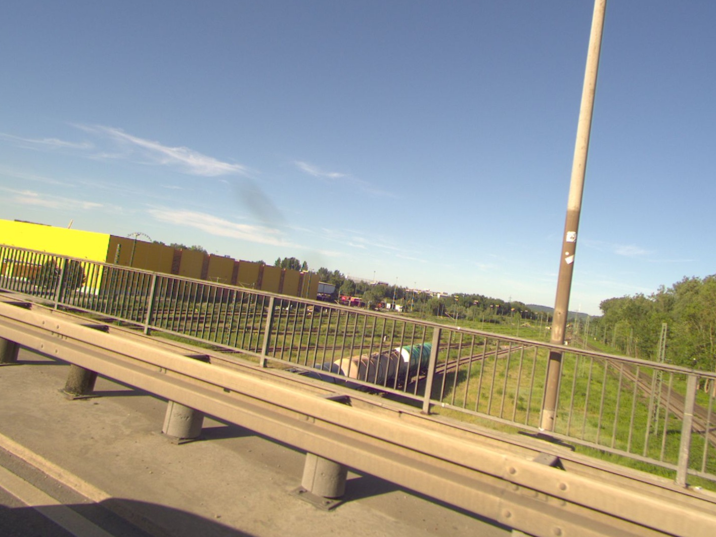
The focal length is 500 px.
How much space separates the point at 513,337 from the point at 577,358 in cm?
65

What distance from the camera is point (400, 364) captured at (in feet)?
170

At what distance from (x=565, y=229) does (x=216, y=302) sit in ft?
16.3

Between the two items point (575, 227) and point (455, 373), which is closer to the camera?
point (575, 227)

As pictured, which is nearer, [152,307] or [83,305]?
[152,307]

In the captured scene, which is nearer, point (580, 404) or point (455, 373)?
point (580, 404)

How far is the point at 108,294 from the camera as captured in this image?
8753 millimetres

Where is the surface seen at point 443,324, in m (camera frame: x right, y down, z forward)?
(0.98, 0.61, 5.62)

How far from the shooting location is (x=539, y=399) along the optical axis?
2328 inches

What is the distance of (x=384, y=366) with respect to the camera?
47.1m

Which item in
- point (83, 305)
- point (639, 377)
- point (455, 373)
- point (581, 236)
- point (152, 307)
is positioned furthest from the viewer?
point (455, 373)

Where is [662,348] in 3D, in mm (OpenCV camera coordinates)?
(30410, 7646, 48803)

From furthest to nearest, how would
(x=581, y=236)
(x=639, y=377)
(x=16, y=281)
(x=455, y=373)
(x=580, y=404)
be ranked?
(x=455, y=373), (x=580, y=404), (x=16, y=281), (x=581, y=236), (x=639, y=377)

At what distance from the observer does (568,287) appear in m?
5.26

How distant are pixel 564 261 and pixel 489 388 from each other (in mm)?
61403

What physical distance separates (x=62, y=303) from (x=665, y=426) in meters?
62.6

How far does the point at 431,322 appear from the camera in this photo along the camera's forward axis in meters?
5.67

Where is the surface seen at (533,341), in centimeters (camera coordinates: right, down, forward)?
(184, 73, 514)

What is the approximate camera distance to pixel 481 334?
5355 mm

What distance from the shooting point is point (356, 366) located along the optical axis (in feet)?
134

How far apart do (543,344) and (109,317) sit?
7139mm

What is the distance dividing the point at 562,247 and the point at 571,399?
62.1 metres

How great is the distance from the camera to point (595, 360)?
15.7 ft
